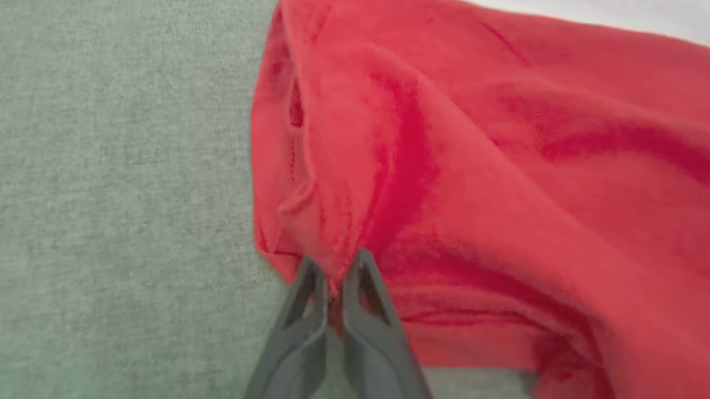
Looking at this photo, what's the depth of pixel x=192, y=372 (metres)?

~0.095 metres

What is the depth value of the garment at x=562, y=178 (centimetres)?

~13.8 centimetres

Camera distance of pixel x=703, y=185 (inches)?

~5.5 inches

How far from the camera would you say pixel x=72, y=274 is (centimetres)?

~10.3 centimetres

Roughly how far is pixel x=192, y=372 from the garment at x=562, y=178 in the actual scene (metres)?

~0.119 metres

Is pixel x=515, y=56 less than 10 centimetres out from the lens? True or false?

False

